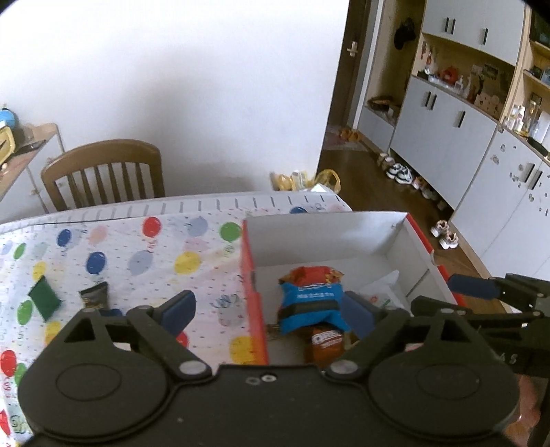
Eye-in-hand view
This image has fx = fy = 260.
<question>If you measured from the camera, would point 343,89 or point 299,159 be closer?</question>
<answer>Point 299,159.</answer>
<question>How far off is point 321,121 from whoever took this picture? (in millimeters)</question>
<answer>Approx. 1145 millimetres.</answer>
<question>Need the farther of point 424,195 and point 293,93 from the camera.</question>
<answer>Point 424,195.</answer>
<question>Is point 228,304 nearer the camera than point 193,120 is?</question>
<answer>Yes.</answer>
